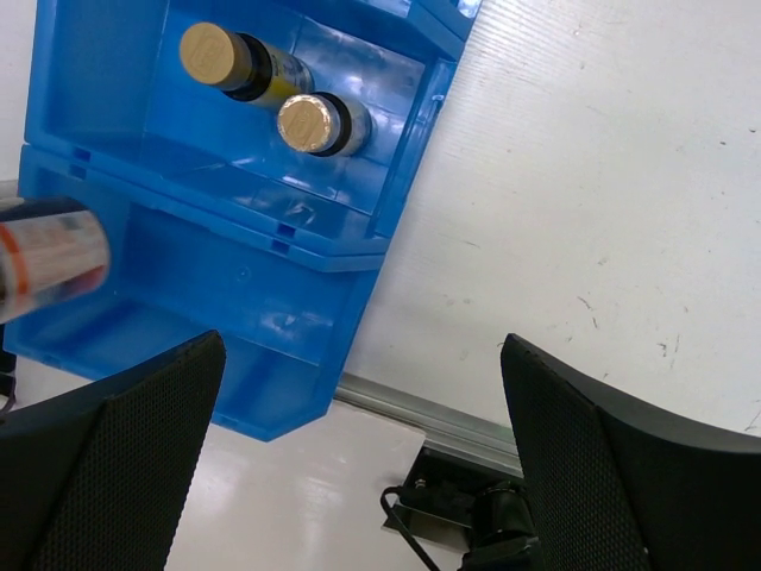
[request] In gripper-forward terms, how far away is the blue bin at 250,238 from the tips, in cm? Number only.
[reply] 13.0
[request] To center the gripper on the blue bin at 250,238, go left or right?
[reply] left
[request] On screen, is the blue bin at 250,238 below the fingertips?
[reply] no
